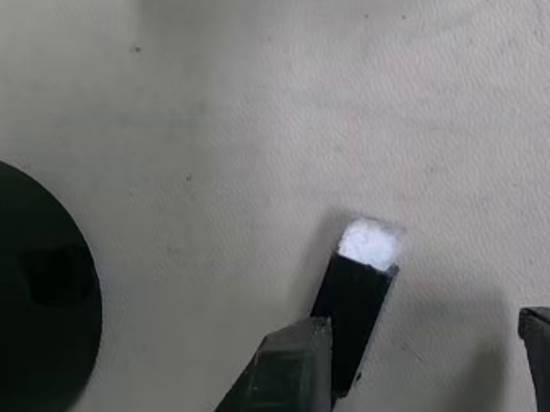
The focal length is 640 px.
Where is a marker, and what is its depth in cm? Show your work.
Pixel: (357, 296)
Edges: (317, 295), (378, 318)
Size in pixels = sqrt((378 - 317)**2 + (318 - 295)**2) = 65 px
Actual size ~ 1.1 cm
Depth = focal length * actual size / size in pixels = 640 * 1.1 / 65 = 10.8 cm
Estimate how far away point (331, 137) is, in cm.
11.7
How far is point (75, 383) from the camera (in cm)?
12.3
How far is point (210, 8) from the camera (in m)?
0.12
